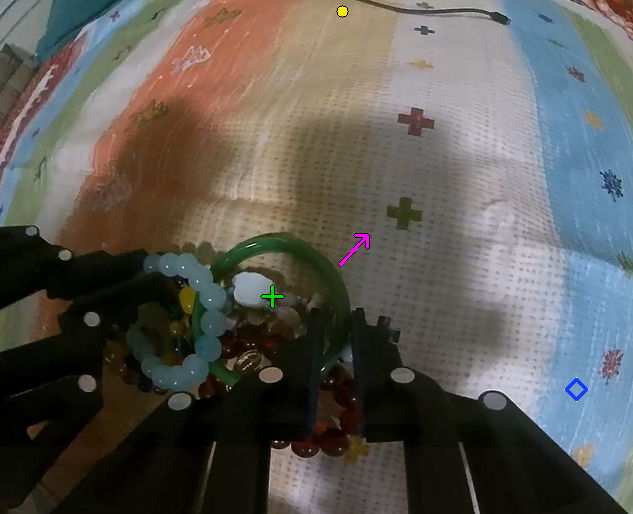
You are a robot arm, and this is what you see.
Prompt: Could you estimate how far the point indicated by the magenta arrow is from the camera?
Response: 0.133 m

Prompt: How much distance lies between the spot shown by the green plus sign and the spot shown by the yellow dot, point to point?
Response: 0.234 m

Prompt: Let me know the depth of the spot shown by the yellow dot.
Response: 0.185 m

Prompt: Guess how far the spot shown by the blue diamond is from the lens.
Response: 0.094 m

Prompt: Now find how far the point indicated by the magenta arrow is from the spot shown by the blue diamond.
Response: 0.137 m

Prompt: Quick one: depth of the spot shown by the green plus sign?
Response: 0.131 m

